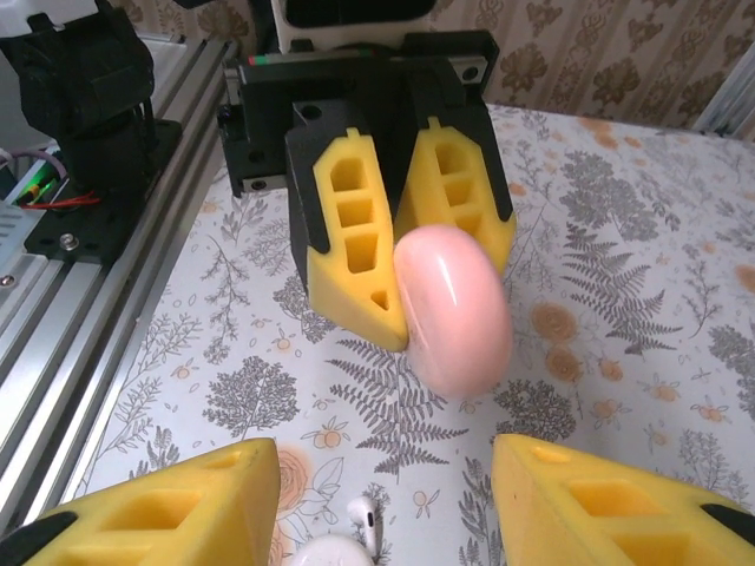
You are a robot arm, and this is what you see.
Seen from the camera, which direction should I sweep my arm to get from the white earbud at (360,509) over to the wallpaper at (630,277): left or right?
right

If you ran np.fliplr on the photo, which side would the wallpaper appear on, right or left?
left

